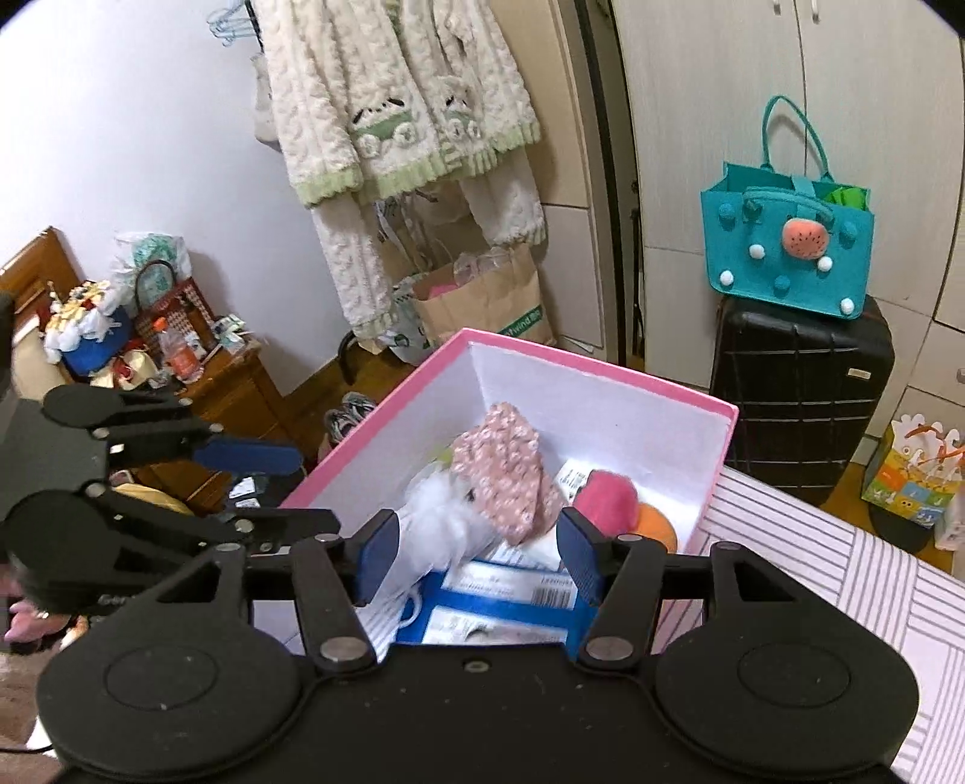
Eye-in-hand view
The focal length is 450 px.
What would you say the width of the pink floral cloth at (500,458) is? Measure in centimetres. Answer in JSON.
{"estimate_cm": 4.7}
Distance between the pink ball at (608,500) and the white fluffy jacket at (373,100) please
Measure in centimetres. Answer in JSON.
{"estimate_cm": 76.6}
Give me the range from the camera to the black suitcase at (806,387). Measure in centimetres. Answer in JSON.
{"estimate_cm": 62.9}
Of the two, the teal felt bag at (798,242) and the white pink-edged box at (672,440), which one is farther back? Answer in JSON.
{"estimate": "teal felt bag"}
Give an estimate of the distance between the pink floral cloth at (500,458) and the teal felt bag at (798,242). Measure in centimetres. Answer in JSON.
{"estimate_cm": 57.7}
